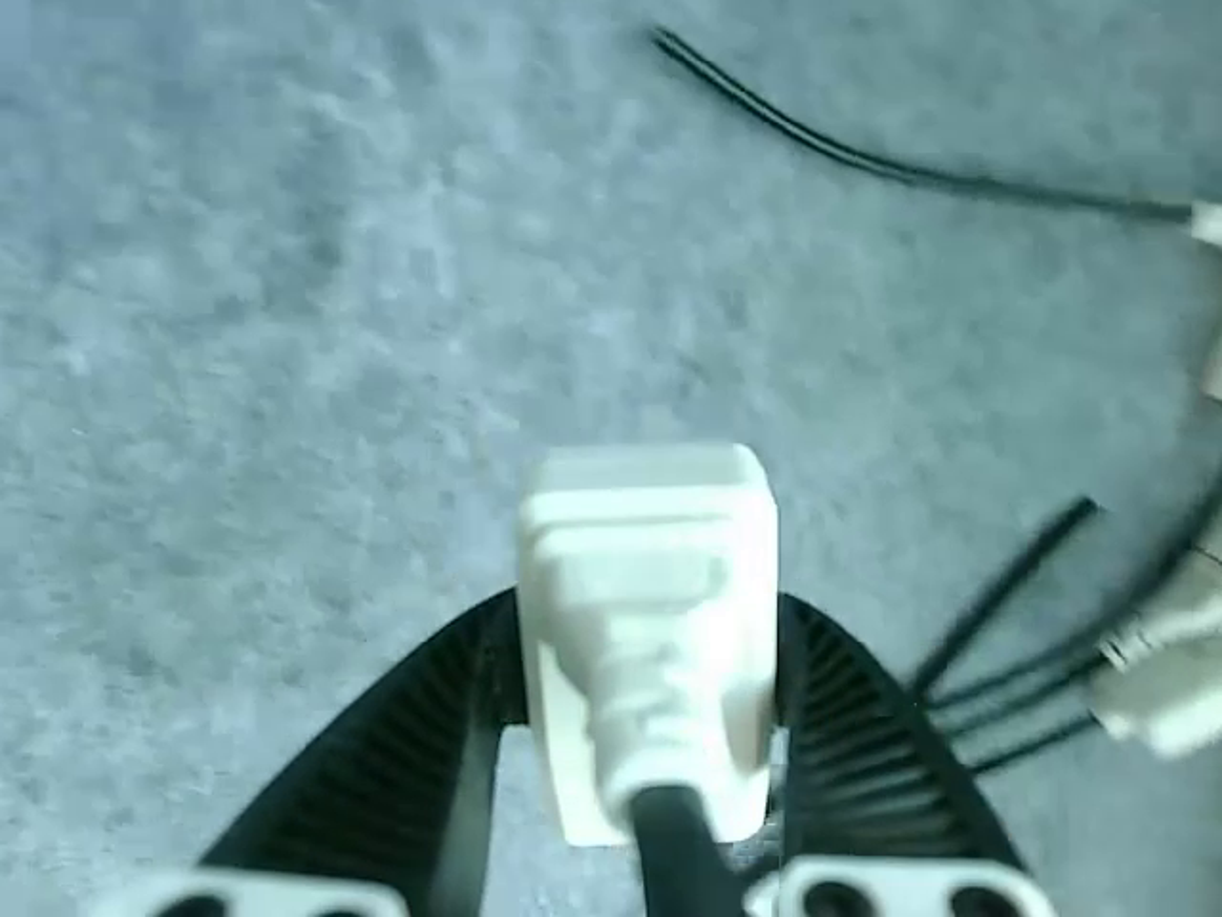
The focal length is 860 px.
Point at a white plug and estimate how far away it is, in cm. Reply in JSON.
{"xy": [646, 543], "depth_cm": 10.4}
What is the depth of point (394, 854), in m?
0.082
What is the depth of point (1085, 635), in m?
0.252
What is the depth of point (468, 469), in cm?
19.8
